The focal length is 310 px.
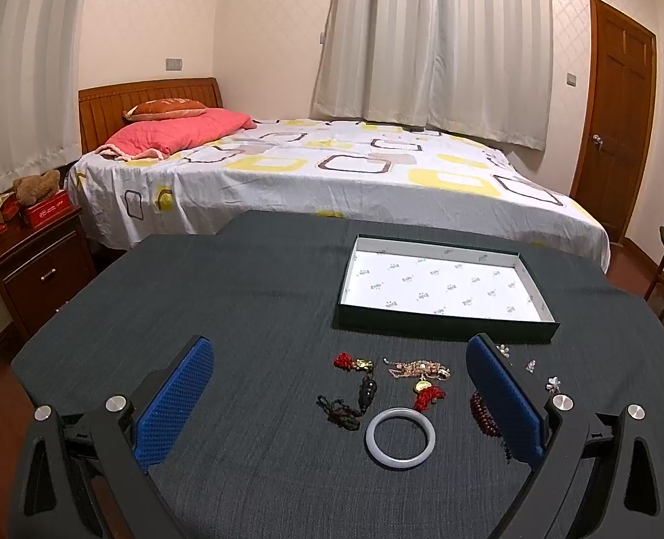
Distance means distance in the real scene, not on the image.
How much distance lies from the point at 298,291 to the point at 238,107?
215.5 cm

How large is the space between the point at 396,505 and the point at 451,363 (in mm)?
192

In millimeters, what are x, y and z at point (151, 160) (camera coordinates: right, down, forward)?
(-687, -399, 958)

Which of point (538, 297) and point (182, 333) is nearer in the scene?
point (182, 333)

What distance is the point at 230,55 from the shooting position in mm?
1842

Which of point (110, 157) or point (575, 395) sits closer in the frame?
point (575, 395)

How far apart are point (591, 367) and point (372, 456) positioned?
34.4cm

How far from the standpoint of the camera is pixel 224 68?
1.909m

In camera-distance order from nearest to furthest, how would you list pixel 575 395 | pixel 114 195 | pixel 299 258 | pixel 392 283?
1. pixel 575 395
2. pixel 392 283
3. pixel 299 258
4. pixel 114 195

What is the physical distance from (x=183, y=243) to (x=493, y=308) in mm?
591

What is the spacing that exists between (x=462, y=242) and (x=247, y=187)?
584mm

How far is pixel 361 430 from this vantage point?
276 millimetres

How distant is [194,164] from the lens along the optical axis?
2.972 ft

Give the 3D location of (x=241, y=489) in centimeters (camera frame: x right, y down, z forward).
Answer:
(-8.2, 19.7, 21.3)

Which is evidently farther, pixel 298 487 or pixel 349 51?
pixel 349 51

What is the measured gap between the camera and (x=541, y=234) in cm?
67.0

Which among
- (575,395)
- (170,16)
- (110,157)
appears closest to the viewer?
(575,395)

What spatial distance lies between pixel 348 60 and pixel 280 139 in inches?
36.77

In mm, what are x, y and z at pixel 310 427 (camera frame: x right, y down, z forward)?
(-22, 158, 277)

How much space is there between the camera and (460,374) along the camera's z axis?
1.090ft

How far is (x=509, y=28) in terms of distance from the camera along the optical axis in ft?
4.206

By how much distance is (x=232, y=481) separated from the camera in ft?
0.718

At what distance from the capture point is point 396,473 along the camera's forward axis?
0.232 m
